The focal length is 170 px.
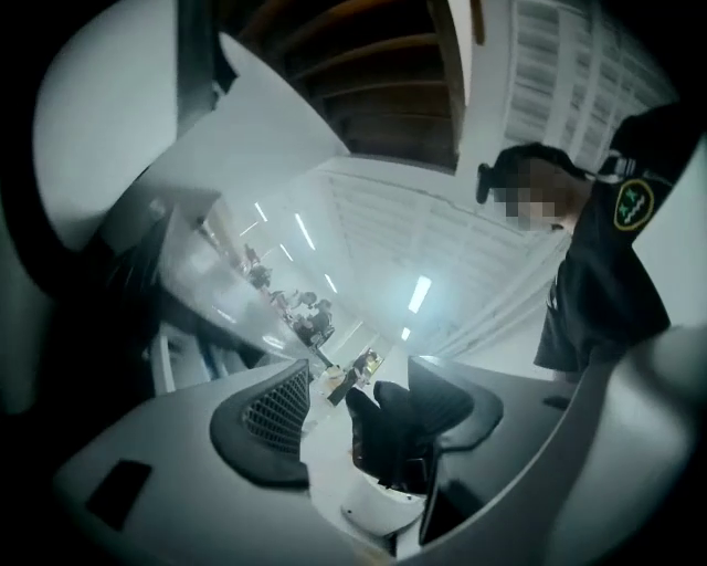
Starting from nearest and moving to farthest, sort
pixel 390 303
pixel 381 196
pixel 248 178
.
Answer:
pixel 248 178, pixel 381 196, pixel 390 303

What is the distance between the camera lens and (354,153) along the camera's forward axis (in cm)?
167.2

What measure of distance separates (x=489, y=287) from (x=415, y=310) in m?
1.323

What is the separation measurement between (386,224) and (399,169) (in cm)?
100.3

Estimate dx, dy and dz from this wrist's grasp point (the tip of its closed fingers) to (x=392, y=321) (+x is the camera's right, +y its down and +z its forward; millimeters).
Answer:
(1053, 1184, 4622)

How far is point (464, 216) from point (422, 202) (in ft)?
1.799

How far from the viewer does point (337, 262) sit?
4.583 m

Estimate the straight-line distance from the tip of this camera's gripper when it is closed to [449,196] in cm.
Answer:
158.4

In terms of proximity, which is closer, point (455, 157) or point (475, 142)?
point (475, 142)

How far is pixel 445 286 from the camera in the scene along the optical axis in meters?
2.421

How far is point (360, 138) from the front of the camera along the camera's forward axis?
1.368m

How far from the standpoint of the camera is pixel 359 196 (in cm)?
226.6

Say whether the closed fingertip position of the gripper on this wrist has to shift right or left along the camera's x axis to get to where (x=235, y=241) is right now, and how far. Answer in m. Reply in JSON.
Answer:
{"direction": "left", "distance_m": 1.031}

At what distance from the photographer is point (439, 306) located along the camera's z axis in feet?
9.520

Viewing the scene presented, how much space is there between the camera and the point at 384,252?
2.862m

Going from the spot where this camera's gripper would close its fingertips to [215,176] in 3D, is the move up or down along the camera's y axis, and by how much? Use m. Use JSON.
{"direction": "up", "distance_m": 0.884}

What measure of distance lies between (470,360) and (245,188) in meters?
3.980

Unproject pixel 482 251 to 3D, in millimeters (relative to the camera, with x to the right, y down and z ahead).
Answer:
(1407, -309, 1593)

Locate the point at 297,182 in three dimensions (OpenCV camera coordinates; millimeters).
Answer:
(-1164, -1905, 2923)

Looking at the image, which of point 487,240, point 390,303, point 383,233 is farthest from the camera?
point 390,303

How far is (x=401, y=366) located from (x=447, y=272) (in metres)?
3.646

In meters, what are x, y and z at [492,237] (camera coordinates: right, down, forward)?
(1.384, -0.429, 1.397)

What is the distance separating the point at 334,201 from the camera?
2.729 metres

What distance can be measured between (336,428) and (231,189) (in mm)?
3672

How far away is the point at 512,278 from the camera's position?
59.27 inches

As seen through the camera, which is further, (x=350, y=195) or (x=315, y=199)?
(x=315, y=199)

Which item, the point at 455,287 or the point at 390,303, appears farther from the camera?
the point at 390,303
